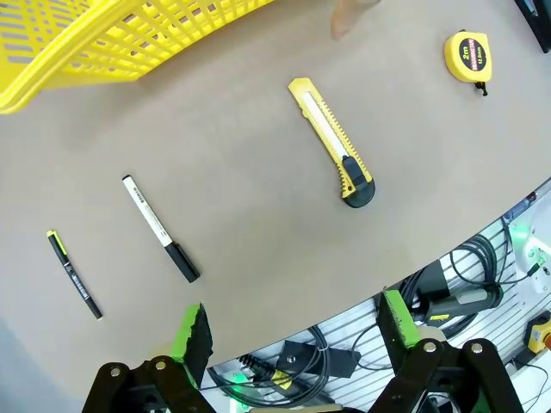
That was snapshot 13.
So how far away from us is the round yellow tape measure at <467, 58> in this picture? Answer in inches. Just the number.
10.5
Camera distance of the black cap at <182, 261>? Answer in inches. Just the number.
12.9
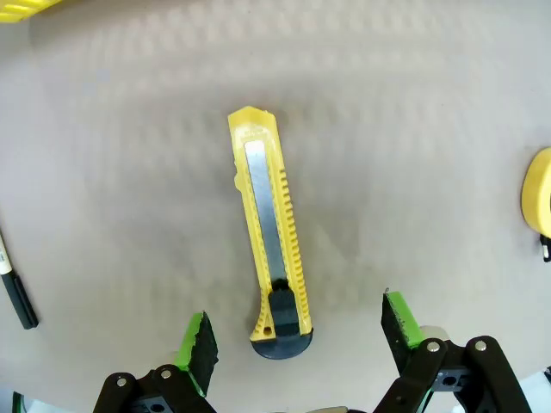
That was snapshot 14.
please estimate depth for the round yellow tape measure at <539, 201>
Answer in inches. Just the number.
5.5
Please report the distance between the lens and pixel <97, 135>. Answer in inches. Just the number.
5.9
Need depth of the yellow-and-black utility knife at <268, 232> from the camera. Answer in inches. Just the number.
6.1
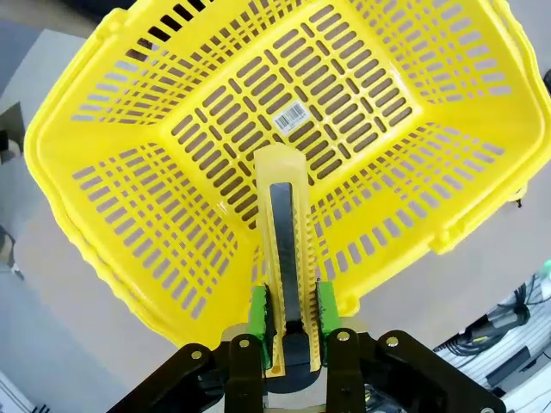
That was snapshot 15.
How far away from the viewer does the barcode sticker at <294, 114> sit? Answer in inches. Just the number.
13.6
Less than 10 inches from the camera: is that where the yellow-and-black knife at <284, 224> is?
Yes.
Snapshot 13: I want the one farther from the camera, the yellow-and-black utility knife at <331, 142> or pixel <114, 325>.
pixel <114, 325>
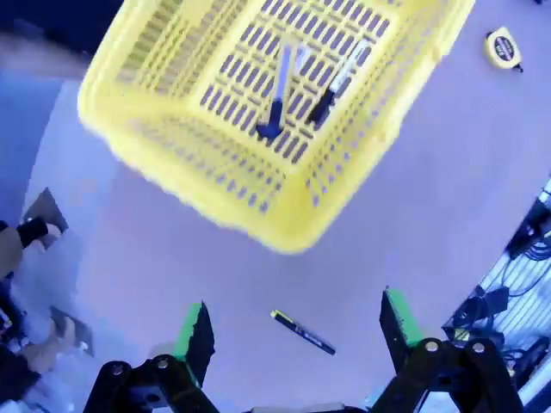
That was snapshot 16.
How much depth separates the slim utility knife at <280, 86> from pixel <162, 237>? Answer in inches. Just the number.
3.4
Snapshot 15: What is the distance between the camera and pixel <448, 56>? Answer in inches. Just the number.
8.7
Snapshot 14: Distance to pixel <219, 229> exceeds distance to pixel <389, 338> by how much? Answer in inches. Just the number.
1.9
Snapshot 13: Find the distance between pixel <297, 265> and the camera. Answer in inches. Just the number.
13.4
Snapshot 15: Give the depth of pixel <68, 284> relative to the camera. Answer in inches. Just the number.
18.2
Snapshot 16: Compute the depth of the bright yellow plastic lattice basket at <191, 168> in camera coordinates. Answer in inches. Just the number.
10.6
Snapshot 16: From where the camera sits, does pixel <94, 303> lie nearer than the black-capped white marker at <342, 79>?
No.
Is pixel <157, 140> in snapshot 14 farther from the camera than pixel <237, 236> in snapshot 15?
No.
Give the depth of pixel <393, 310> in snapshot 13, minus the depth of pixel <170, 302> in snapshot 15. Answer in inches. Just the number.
-5.0
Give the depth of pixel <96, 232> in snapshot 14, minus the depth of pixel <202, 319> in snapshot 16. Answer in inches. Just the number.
1.5
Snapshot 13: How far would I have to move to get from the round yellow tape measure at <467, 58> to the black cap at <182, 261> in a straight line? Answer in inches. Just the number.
15.3
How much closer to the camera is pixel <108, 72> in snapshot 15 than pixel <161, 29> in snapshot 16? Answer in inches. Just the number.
2.7
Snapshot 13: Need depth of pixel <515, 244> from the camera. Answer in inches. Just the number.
19.0
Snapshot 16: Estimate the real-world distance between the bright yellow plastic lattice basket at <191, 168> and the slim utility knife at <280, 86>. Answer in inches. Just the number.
7.4
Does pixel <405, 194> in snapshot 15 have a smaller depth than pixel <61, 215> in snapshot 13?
Yes.
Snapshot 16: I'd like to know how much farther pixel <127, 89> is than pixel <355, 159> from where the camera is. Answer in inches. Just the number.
2.1
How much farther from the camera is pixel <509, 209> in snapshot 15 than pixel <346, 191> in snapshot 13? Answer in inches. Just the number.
2.0
